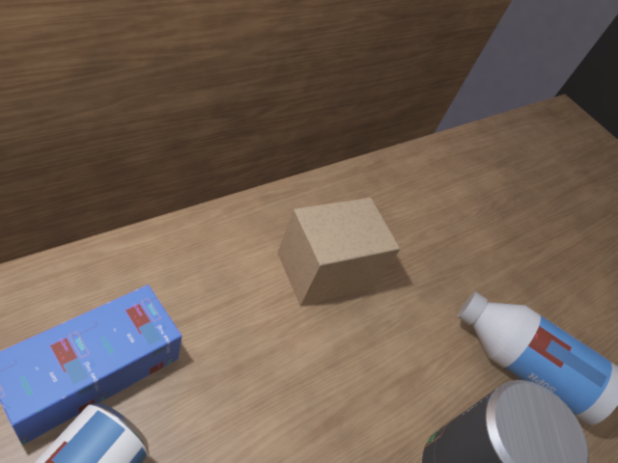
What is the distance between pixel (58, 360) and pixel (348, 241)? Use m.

0.241 m

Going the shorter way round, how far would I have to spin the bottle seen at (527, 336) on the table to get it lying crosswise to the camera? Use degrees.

33 degrees

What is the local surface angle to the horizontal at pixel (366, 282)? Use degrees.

90 degrees

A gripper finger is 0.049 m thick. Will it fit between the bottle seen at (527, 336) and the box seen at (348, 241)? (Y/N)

Y

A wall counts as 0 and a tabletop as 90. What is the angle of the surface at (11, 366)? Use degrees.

90 degrees

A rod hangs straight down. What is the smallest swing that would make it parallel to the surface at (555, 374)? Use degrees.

33 degrees

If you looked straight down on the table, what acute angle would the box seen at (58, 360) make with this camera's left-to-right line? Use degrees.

38 degrees

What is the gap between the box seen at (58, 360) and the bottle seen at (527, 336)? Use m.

0.256 m

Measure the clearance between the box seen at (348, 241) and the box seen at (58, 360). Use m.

0.120 m

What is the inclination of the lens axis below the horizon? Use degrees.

49 degrees

